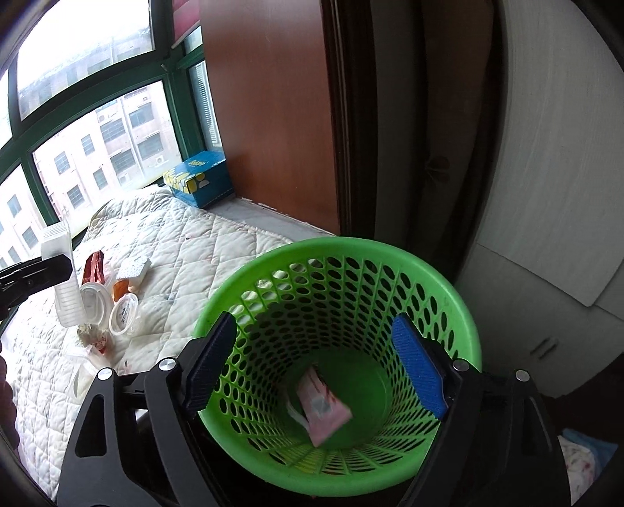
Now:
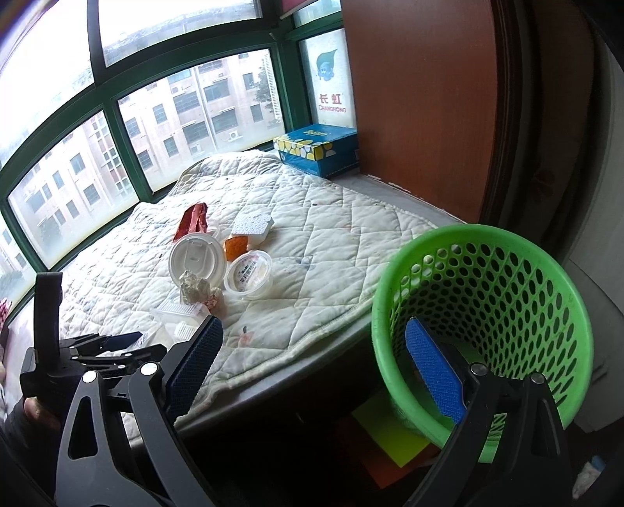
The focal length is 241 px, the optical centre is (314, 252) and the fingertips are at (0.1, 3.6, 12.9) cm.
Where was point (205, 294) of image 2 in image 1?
[94, 337]
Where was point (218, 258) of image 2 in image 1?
[106, 303]
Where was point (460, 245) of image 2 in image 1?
[300, 262]
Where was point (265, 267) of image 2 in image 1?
[134, 308]
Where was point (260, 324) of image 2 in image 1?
[135, 358]
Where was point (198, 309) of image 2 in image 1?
[89, 350]
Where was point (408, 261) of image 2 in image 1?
[233, 291]
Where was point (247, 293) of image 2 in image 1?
[123, 332]
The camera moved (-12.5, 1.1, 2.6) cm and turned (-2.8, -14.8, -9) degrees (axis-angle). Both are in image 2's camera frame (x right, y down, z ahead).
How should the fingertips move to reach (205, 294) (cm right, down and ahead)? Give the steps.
In image 1: (94, 337)
Lens distortion: too large to triangulate
Depth ≈ 26.5 cm
Right of the camera ≈ -13.1 cm
Down from the camera ≈ 5.1 cm
From the fingertips = (right, down, depth) − fingertips = (-13.1, 5.1, 26.5) − (0.1, 3.6, 12.9) = (-13.2, 1.5, 13.6) cm
Between the fingers? no
